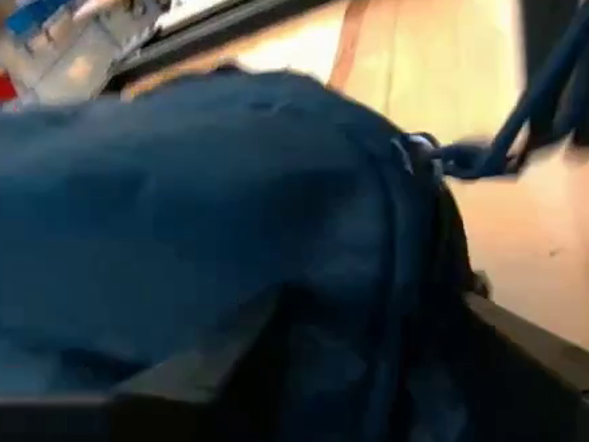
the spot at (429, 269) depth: 96 millimetres
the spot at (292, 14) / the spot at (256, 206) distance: 378 millimetres
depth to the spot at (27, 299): 114 millimetres
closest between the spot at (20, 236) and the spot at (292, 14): the spot at (20, 236)
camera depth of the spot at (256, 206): 100 millimetres
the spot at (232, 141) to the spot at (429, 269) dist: 55 millimetres
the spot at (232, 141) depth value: 106 millimetres
